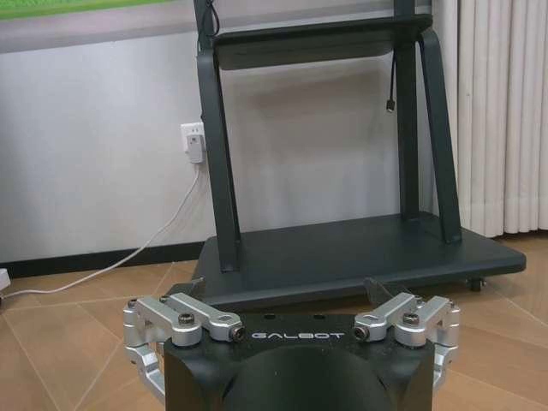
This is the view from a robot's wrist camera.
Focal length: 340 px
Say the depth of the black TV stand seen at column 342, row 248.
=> It's 0.829m away.
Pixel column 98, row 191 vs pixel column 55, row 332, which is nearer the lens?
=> Pixel column 55, row 332, by the look of it.
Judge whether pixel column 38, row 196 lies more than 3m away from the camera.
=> no
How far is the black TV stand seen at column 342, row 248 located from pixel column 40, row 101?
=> Approximately 0.979m.
